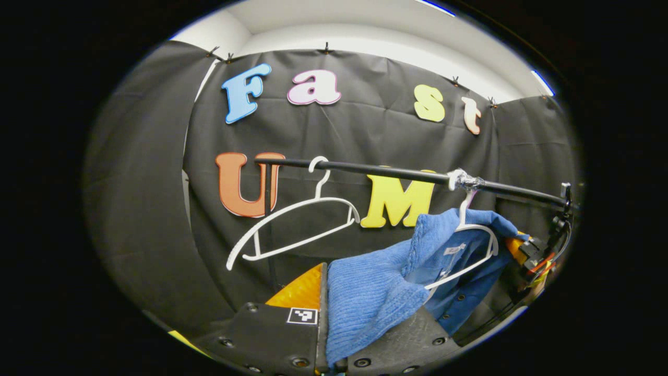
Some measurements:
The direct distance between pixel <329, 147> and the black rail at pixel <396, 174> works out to 40.1 centimetres.
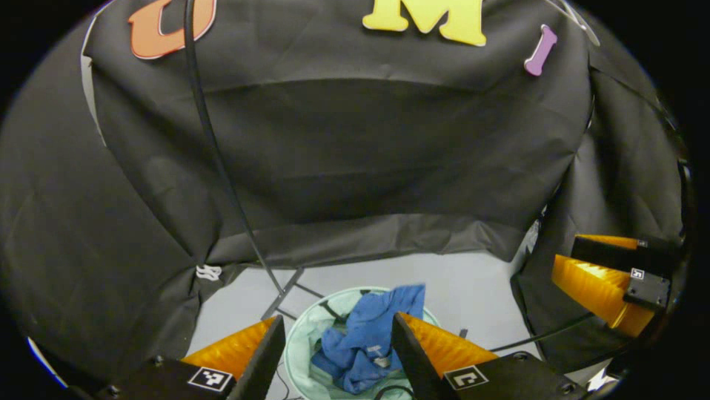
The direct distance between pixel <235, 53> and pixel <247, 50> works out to 2.9 centimetres.
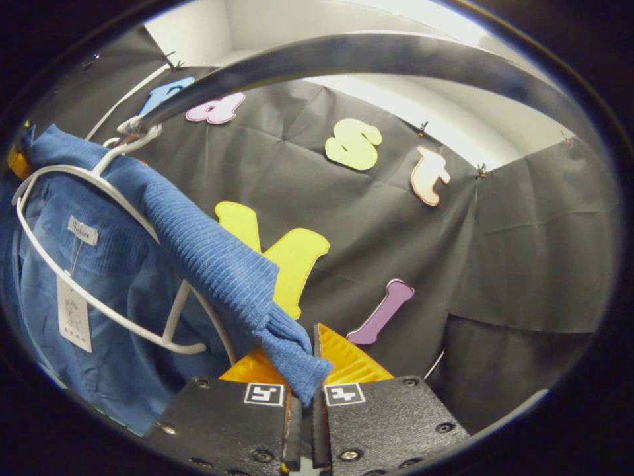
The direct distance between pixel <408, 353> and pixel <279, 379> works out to 77.9 centimetres.
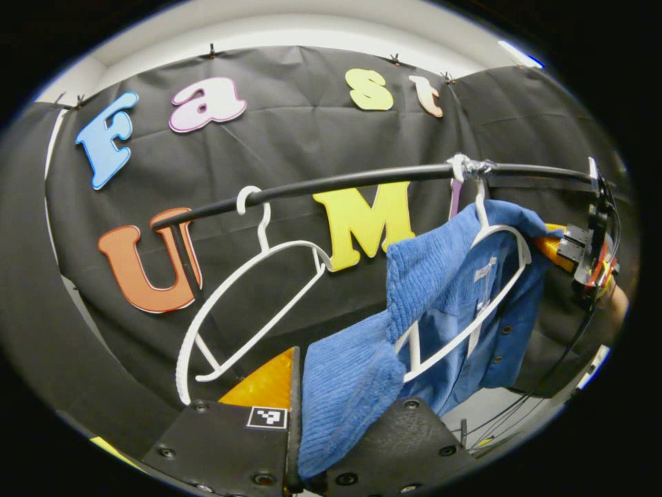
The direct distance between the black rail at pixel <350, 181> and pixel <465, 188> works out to 78.0 centimetres.
